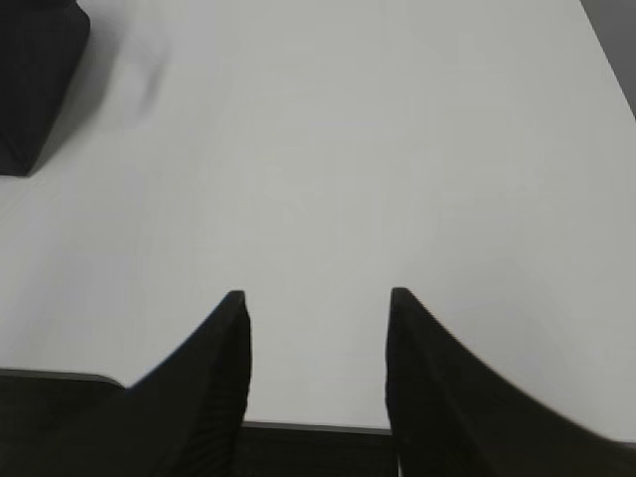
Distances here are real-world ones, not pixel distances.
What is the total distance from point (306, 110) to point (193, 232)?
170 millimetres

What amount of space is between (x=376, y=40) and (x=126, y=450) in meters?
0.547

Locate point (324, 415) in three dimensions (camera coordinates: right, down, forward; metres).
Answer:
(0.003, 0.132, 0.330)

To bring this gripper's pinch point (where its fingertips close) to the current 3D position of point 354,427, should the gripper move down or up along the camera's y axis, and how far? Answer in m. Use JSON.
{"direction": "down", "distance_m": 0.113}

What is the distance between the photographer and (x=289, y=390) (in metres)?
0.339

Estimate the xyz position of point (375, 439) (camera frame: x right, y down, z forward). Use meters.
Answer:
(0.036, 0.145, 0.324)

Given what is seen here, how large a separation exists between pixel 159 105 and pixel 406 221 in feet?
0.879

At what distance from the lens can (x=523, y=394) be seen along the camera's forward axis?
76mm

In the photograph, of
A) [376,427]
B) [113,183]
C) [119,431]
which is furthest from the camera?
[113,183]

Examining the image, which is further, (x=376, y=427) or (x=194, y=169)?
(x=194, y=169)

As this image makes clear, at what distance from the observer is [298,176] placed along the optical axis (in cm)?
44.2

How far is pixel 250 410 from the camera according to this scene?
331mm

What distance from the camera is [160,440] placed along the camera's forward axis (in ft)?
0.205

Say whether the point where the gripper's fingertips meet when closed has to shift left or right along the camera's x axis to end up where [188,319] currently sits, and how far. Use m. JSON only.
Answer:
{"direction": "left", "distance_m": 0.097}

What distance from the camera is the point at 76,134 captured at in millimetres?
463

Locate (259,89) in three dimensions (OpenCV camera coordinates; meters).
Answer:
(-0.062, -0.134, 0.501)

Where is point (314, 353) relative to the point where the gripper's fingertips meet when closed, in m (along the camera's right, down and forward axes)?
(-0.003, 0.071, 0.232)

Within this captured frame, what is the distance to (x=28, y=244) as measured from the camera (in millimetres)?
397

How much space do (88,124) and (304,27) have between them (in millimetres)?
256

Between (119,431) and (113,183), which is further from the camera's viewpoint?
(113,183)

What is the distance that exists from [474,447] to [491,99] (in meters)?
0.492

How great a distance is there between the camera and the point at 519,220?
1.381 feet

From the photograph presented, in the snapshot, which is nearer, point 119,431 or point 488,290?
point 119,431

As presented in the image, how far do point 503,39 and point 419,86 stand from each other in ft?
0.427

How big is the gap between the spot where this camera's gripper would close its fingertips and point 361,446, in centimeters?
23.6

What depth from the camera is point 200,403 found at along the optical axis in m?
0.072

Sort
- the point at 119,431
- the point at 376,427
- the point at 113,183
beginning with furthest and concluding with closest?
the point at 113,183
the point at 376,427
the point at 119,431
